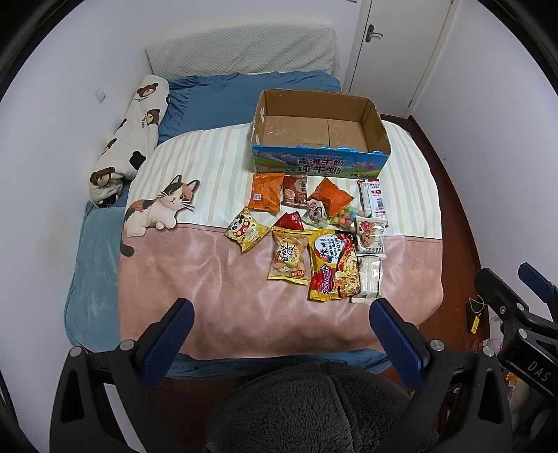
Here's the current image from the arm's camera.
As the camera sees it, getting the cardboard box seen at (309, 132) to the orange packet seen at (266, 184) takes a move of 12.5 cm to the left, 19.5 cm down and 8.5 cm back.
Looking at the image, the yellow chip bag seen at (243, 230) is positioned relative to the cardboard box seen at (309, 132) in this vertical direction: down.
